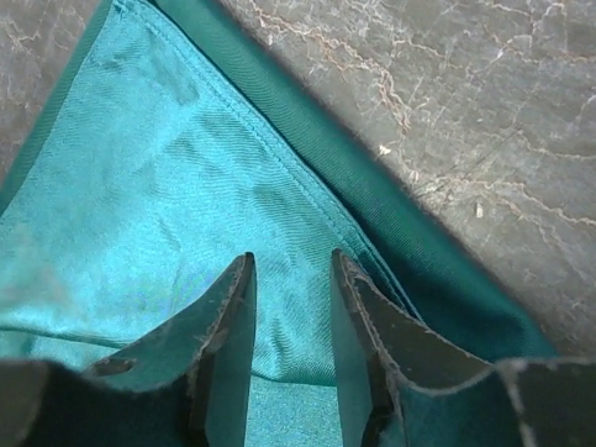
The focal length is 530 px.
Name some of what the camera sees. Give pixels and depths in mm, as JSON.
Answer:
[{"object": "napkin", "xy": [173, 192], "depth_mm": 215}]

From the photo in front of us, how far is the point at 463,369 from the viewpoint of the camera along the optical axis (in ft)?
0.239

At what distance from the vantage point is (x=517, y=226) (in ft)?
0.477

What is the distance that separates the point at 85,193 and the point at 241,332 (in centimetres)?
17.2

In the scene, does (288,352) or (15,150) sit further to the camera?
(15,150)

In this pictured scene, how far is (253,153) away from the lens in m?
0.191

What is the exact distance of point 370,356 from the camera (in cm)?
8.0

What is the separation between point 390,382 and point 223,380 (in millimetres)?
27

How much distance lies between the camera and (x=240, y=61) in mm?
195

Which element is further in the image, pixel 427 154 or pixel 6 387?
pixel 427 154

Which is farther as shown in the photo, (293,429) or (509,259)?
(293,429)

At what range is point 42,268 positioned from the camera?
265 millimetres

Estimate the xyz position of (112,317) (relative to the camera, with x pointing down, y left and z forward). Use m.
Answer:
(0.041, 0.081, 0.234)

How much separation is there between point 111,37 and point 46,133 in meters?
0.062

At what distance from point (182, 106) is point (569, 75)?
0.456 ft

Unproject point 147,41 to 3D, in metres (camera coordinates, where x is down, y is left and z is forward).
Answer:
(-0.077, 0.064, 0.223)

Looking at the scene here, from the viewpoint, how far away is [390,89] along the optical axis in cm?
16.8

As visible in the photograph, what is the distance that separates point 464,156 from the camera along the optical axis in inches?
6.05
